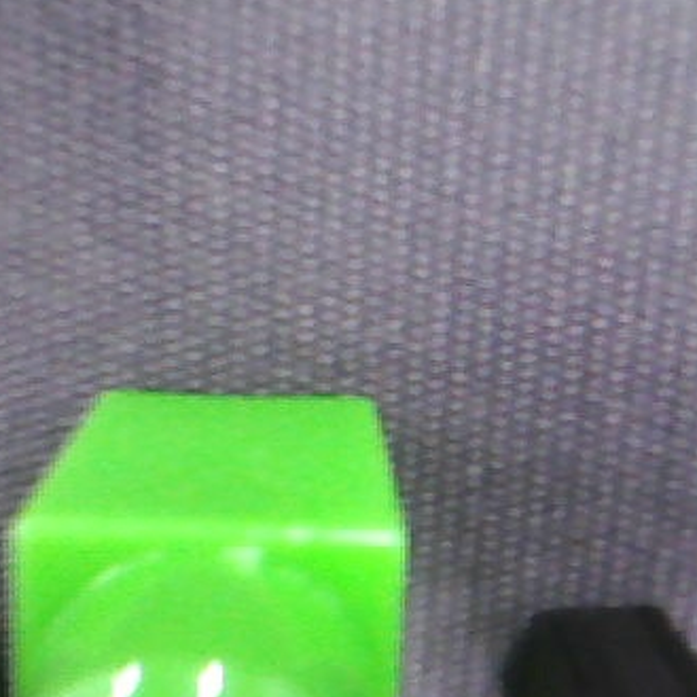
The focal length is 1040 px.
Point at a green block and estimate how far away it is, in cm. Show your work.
Location: (215, 503)
Endpoints: (9, 654), (398, 680)
Size in pixels = sqrt((398 - 9)^2 + (680 - 654)^2) = 390 px
True size: about 3.2 cm
Distance = focal length * true size / size in pixels = 1040 * 3.2 / 390 = 8.5 cm
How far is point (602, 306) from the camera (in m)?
0.108
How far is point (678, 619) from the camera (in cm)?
11.8
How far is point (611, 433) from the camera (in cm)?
11.2
